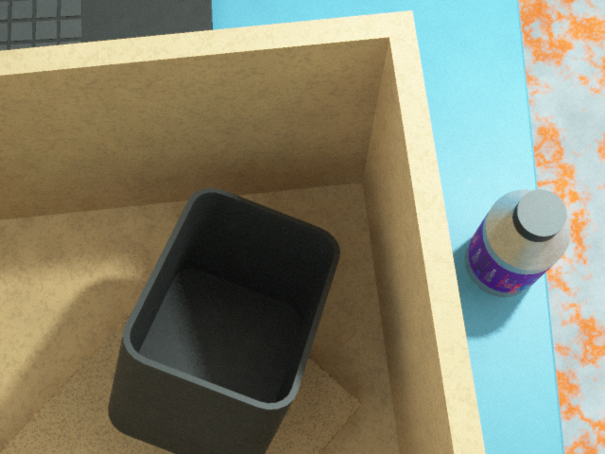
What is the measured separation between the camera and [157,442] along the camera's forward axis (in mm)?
519

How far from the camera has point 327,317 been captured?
630 millimetres

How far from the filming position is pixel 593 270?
4.335 feet

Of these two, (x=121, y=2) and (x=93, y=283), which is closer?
(x=93, y=283)

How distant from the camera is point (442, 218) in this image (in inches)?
16.68

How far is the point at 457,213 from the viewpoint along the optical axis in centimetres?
65.6

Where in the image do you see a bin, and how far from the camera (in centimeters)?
[222,328], 58.3 centimeters

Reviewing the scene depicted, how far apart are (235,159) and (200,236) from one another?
0.057 meters

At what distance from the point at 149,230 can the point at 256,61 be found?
0.225 m

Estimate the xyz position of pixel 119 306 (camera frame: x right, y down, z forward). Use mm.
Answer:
(-130, 57, 632)

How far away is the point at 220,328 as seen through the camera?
0.583 meters

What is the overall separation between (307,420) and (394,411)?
64mm

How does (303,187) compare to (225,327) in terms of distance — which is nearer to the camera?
(225,327)

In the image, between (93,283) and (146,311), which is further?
(93,283)

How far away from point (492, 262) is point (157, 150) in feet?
0.750

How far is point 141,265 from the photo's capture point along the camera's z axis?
0.641 meters

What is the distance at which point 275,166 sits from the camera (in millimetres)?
609

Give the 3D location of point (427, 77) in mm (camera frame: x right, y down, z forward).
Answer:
(97, -116, 688)
